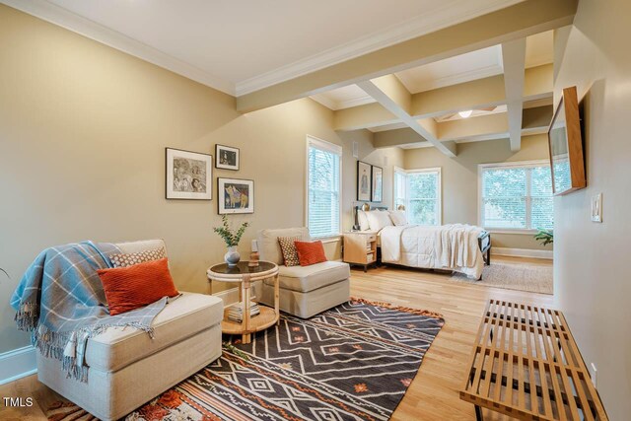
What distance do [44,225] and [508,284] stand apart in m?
5.49

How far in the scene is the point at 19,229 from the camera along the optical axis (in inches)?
80.8

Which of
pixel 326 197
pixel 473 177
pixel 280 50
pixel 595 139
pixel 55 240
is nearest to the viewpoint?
pixel 595 139

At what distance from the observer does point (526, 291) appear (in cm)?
409

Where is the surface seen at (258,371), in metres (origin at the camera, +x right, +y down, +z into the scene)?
(-0.40, 1.14, 2.11)

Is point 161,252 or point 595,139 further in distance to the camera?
point 161,252

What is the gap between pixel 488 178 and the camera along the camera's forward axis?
7.60 meters

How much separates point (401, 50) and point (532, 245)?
6.57 metres

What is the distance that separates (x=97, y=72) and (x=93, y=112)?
344 millimetres

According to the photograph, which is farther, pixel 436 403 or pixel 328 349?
pixel 328 349

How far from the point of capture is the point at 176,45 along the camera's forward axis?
8.92ft

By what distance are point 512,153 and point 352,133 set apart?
169 inches

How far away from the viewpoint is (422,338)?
8.62ft

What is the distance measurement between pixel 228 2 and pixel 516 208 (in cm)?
765

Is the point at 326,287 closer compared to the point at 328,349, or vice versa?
the point at 328,349

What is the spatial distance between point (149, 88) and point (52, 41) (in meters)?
0.71

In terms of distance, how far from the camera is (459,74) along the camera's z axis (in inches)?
153

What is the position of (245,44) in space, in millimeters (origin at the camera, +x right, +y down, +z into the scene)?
(-641, -1506, 2705)

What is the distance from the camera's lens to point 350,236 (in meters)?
5.41

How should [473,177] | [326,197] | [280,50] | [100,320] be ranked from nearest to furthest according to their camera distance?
[100,320]
[280,50]
[326,197]
[473,177]

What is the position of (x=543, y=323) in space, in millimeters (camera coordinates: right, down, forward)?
(1566, 778, 2041)

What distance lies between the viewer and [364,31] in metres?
2.53

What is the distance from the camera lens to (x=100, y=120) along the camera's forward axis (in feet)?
8.05
